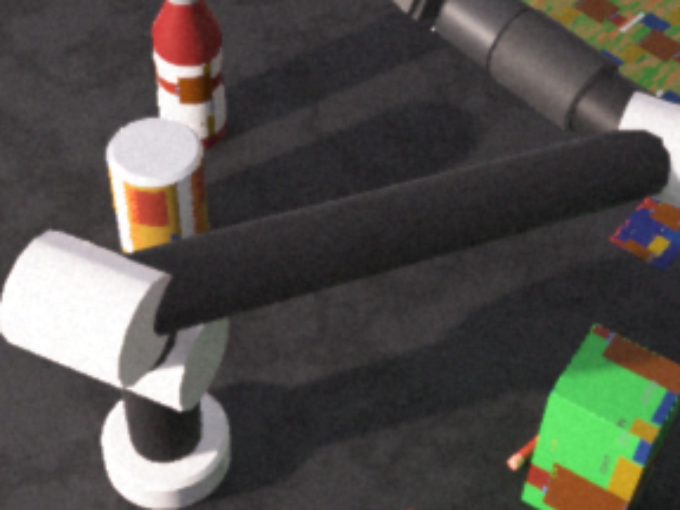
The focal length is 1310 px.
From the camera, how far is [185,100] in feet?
3.702

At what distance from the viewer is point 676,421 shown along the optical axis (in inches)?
39.79

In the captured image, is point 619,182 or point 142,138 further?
point 142,138

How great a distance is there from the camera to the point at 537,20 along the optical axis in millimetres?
970

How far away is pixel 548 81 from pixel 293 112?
32.5 centimetres

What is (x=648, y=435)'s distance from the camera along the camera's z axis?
32.91 inches

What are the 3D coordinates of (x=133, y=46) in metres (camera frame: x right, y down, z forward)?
(-0.198, -0.201, 1.263)

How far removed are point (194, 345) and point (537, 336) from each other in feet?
1.115

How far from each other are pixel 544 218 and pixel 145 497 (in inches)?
13.50

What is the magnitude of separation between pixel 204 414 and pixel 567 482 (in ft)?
0.871

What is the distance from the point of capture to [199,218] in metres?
1.066

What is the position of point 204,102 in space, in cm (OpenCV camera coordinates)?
(-11.7, -13.2, 113.5)

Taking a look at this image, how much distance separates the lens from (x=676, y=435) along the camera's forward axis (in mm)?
1003

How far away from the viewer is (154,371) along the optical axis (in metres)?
0.830

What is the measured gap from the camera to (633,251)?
1.117m

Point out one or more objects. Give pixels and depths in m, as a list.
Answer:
- bottle (190,60): 1.093 m
- card (657,232): 1.131 m
- box (603,433): 0.852 m

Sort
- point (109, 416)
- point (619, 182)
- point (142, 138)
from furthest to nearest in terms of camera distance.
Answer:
point (142, 138)
point (109, 416)
point (619, 182)

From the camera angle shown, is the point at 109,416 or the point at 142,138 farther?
the point at 142,138
